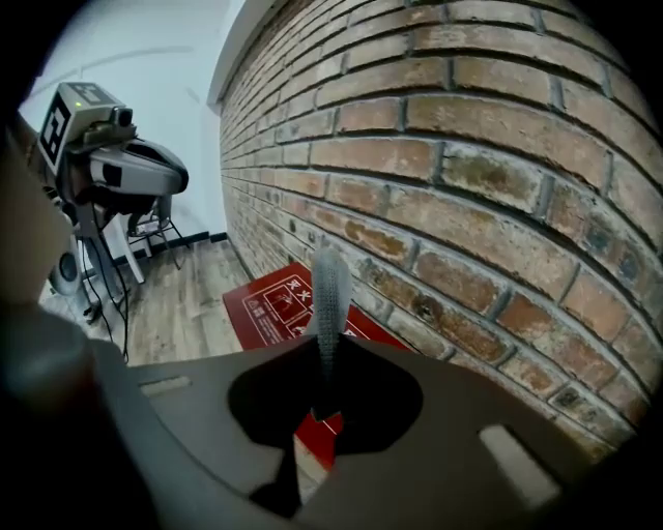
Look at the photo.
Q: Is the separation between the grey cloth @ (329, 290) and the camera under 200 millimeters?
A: Yes
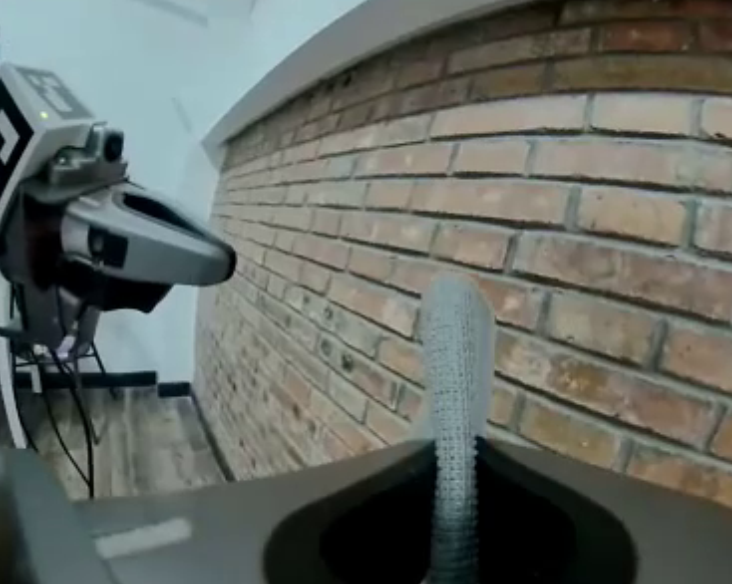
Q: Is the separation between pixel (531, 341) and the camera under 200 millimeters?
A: No
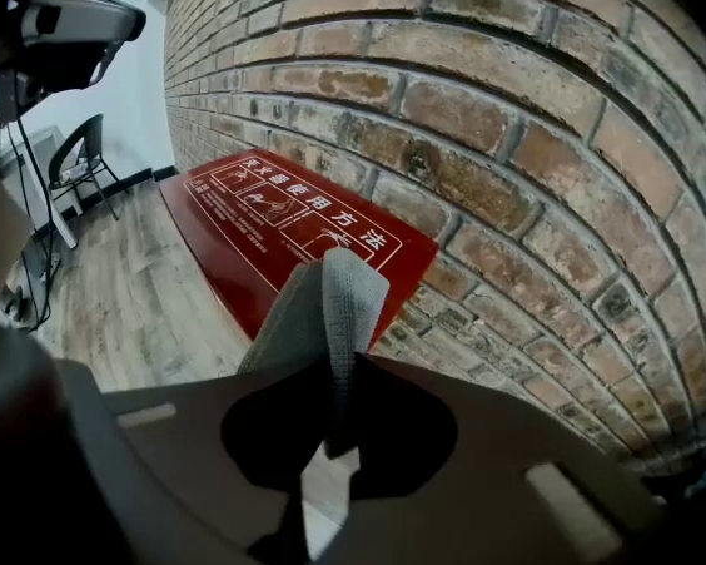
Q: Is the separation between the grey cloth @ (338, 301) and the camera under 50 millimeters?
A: No
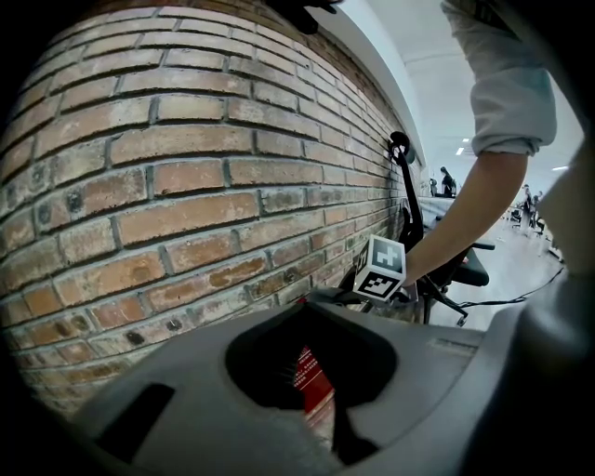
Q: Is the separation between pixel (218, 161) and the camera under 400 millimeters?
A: Yes
